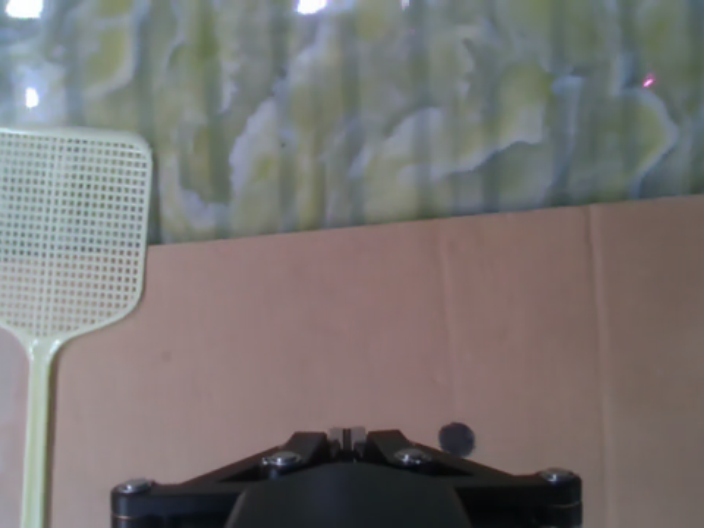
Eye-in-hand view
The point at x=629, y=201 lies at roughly 38.3 centimeters from the camera.
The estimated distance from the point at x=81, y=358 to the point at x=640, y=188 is 34.3 centimeters.
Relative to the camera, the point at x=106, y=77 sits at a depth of 38.4 centimeters.
